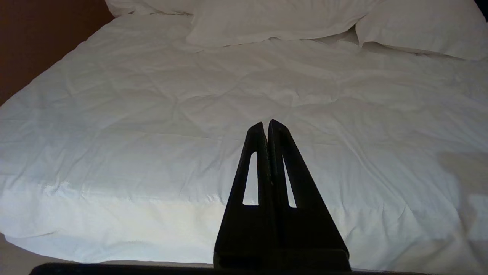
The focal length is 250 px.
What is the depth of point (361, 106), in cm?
64.0
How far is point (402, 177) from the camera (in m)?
0.485
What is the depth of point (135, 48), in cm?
90.7
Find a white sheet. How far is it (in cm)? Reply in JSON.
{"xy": [124, 126], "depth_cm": 60.1}
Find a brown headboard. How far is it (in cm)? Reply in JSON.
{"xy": [46, 26], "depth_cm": 163.4}
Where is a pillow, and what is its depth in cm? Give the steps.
Pixel: (233, 22)
Endpoints: (192, 23), (355, 23)
Size in pixels = 355 - 192 = 163 px
Actual size ≈ 59.3 cm
Depth = focal length * actual size / size in pixels = 250 * 59.3 / 163 = 91.0 cm
